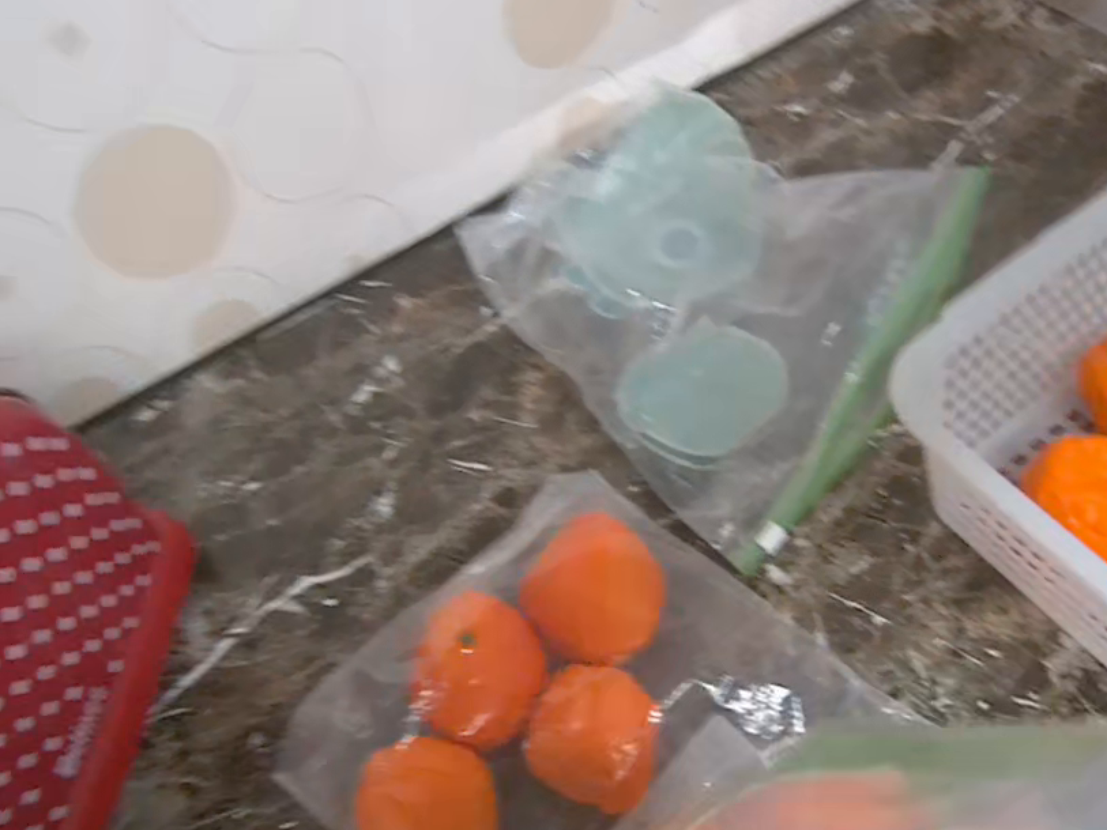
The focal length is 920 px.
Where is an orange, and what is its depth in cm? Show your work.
Position in the image: (592, 587)
Endpoints: (546, 545), (649, 640)
Size in the image = √((649 - 546)² + (640 - 545)²) = 140 px
Real size ≈ 6.9 cm
Depth = focal length · real size / size in the image = 920 · 6.9 / 140 = 45.3 cm
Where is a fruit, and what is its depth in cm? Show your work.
Position in the image: (592, 740)
Endpoints: (533, 711), (656, 757)
Size in the image = √((656 - 533)² + (757 - 711)²) = 131 px
Real size ≈ 6.1 cm
Depth = focal length · real size / size in the image = 920 · 6.1 / 131 = 42.8 cm
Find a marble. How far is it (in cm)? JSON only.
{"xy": [347, 451], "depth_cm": 60.8}
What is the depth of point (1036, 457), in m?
0.489
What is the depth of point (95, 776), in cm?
46.6
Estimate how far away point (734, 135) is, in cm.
64.0
